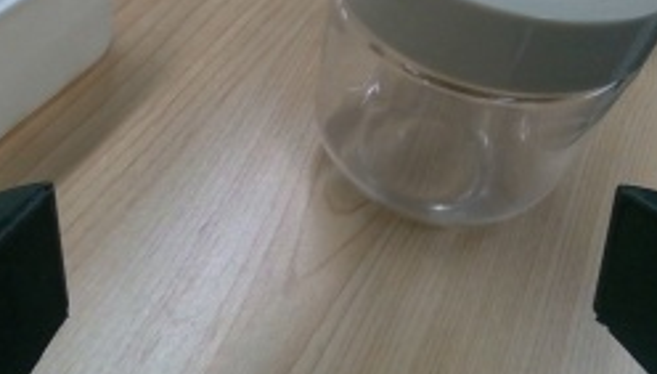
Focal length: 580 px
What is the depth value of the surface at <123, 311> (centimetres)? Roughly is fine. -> 16
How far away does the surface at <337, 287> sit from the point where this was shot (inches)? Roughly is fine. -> 7
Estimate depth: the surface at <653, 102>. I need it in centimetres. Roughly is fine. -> 23
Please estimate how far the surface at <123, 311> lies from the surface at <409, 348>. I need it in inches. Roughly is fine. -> 3
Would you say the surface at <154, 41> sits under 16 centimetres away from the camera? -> Nope
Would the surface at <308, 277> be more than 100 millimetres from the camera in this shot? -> Yep
